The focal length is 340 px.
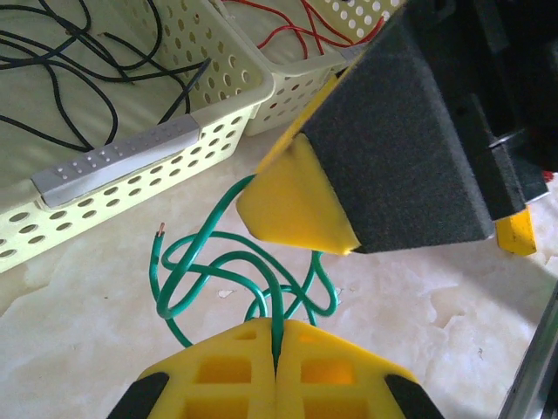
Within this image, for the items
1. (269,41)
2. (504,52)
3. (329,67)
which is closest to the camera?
(504,52)

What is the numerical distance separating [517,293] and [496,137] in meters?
0.294

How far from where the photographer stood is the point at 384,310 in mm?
257

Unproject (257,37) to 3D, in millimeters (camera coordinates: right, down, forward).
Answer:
(-16, -179, 350)

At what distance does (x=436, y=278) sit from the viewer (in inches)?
11.22

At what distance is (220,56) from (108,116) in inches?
3.83

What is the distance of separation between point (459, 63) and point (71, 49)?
0.302 m

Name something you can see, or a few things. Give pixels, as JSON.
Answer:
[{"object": "green cable", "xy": [275, 309]}]

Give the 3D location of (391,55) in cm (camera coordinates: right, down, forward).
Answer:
(2.6, -3.4, 7.3)

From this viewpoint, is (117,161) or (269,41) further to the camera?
(269,41)

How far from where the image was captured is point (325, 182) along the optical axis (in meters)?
0.085

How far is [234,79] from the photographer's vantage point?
0.768 ft

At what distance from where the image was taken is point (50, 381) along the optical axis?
0.179 metres

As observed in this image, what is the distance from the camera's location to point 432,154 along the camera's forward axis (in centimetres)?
7.8

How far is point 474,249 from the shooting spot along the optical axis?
1.025ft

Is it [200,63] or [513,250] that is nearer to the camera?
[200,63]

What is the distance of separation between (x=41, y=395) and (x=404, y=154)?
8.21 inches

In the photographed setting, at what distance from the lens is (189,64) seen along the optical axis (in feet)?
0.870
